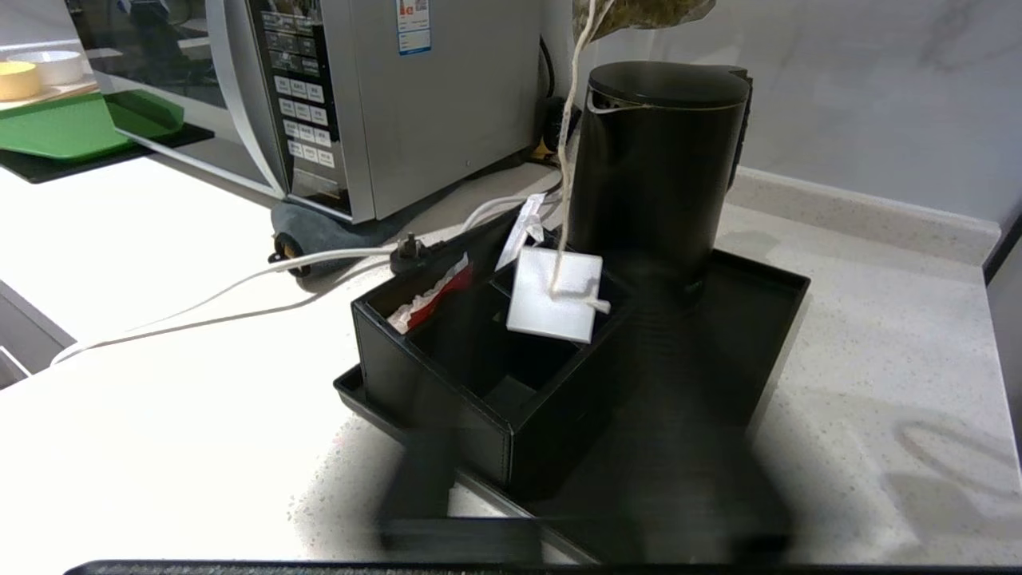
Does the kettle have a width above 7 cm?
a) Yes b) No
a
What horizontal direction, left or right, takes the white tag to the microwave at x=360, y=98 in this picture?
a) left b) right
a
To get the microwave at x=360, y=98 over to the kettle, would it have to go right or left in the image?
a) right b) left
a
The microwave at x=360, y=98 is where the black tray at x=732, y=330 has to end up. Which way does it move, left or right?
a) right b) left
b
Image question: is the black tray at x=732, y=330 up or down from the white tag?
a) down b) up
a
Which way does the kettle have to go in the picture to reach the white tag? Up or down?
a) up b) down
b
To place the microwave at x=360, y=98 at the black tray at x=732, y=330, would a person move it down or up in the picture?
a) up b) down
b
